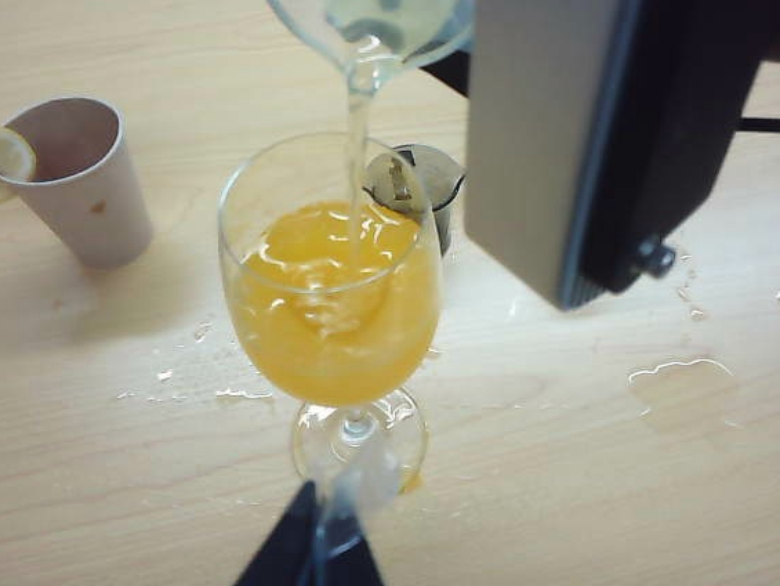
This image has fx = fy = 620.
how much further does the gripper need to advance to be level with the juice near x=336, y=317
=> 0.102 m
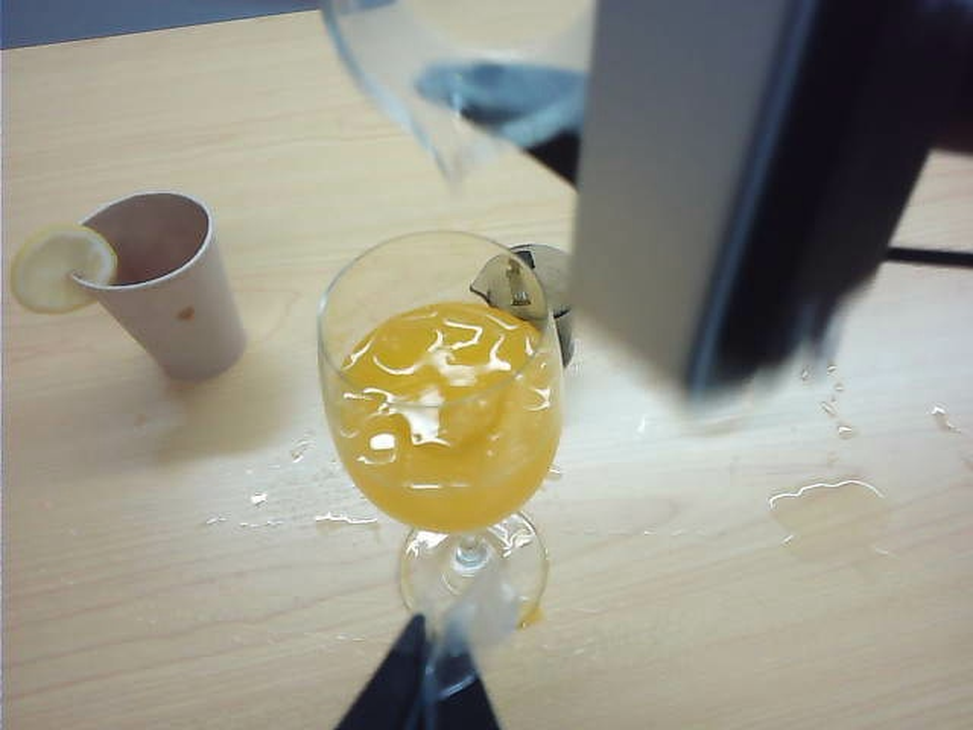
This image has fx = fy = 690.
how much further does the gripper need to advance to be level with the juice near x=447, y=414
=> 0.105 m
